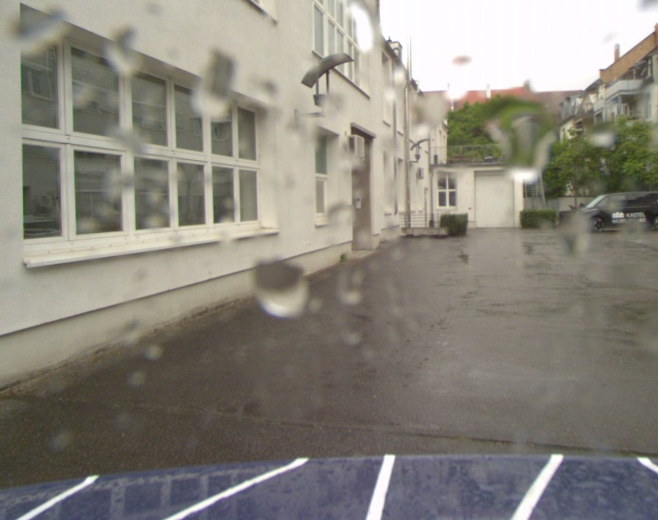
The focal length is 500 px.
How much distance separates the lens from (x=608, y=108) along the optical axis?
4196 centimetres

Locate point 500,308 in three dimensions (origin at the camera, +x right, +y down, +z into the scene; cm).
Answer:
(259, 71, 721)

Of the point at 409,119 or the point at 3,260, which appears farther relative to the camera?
the point at 409,119

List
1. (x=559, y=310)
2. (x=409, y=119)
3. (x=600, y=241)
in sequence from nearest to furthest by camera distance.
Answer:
(x=559, y=310)
(x=600, y=241)
(x=409, y=119)

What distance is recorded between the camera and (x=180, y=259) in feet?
20.3

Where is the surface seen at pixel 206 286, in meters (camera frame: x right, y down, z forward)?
(-1.56, 0.33, 6.89)

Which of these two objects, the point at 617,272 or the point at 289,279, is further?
the point at 617,272

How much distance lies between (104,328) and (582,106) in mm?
56604

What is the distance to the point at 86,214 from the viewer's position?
10.6 meters

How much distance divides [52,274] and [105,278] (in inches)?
18.7

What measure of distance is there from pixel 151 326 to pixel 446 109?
71378 millimetres

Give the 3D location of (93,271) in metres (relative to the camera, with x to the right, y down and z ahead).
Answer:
(-2.23, 0.09, 5.21)

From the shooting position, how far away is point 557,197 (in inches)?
1514

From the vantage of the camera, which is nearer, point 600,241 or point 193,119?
point 193,119

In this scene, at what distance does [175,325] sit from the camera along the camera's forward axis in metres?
6.36

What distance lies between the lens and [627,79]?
3807 centimetres

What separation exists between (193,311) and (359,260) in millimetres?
7323

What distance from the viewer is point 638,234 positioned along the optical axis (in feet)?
66.2

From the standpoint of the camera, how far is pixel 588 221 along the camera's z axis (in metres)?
22.3

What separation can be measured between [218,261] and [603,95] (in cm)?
5412

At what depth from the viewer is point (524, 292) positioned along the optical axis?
837 centimetres

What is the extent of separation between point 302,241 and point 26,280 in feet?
18.4

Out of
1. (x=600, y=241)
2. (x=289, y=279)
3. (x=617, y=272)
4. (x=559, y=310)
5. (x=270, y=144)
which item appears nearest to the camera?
(x=559, y=310)
